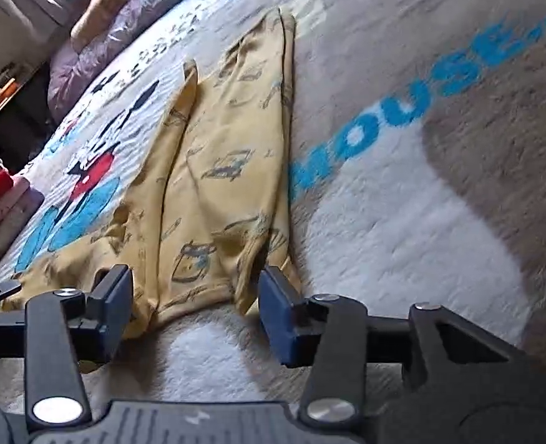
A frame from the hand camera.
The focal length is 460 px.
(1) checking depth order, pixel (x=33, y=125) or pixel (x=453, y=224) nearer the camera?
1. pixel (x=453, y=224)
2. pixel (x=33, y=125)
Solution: 1. pixel (x=453, y=224)
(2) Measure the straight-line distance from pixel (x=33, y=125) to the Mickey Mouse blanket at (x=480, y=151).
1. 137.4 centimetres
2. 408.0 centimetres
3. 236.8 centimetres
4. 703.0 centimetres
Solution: 3. 236.8 centimetres
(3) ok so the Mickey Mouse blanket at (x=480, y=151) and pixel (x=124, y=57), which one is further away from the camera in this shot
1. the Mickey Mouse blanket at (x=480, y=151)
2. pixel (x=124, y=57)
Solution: 2. pixel (x=124, y=57)
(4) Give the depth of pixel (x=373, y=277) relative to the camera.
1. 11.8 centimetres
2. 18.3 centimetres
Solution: 2. 18.3 centimetres
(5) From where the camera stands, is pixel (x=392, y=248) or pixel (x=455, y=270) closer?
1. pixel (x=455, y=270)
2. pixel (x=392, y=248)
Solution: 1. pixel (x=455, y=270)
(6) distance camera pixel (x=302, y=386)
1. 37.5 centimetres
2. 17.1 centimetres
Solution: 2. 17.1 centimetres
